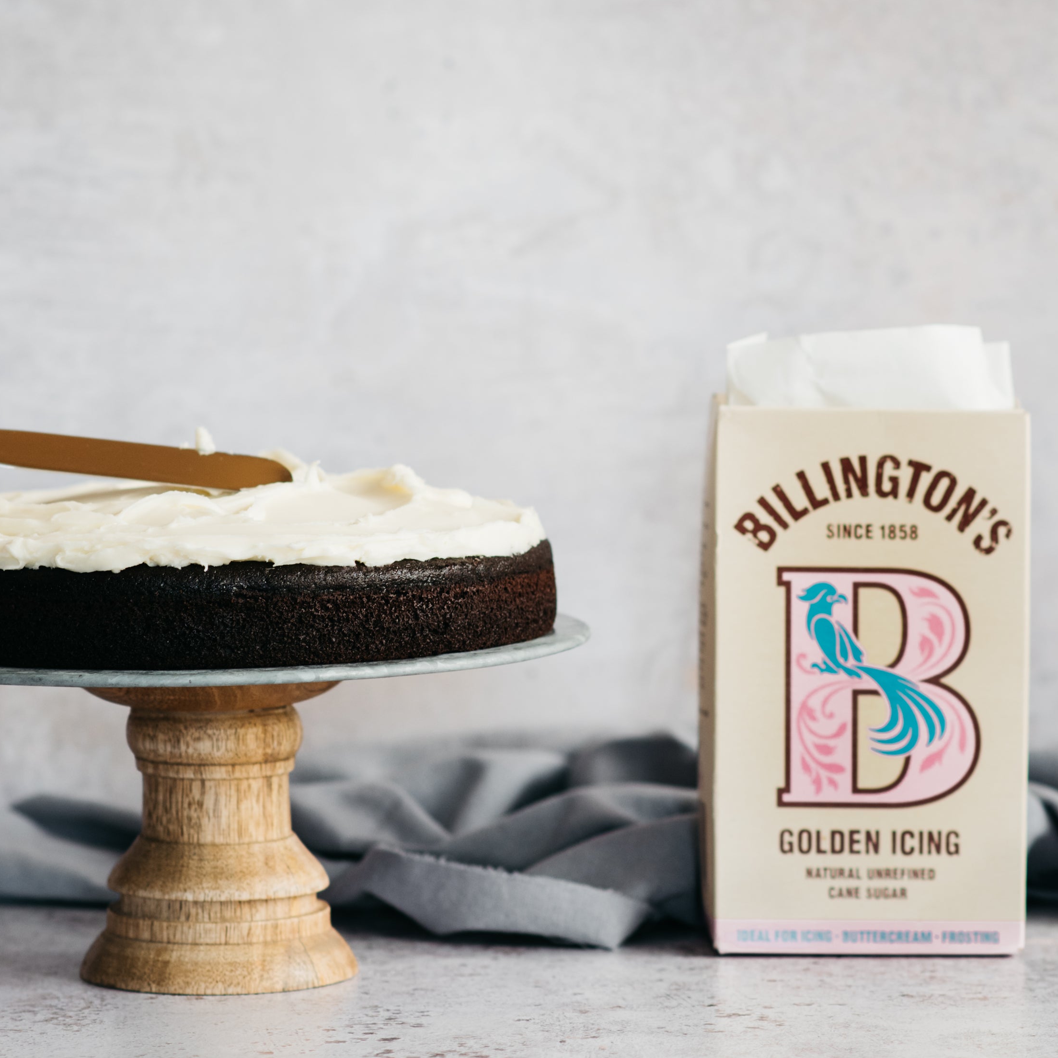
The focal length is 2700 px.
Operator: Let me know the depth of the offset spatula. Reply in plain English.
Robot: Roughly 77.4 centimeters.
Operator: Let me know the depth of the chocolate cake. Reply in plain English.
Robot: Roughly 73.4 centimeters.
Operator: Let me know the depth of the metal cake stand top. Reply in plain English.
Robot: Roughly 72.6 centimeters.
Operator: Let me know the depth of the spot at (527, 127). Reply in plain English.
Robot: Roughly 103.6 centimeters.
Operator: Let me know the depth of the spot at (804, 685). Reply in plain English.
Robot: Roughly 81.3 centimeters.
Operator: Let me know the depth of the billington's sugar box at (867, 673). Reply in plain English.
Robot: Roughly 81.2 centimeters.
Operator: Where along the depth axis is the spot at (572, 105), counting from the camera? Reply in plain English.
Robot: Close to 103.4 centimeters.
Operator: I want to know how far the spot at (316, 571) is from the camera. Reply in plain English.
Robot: Close to 73.8 centimeters.
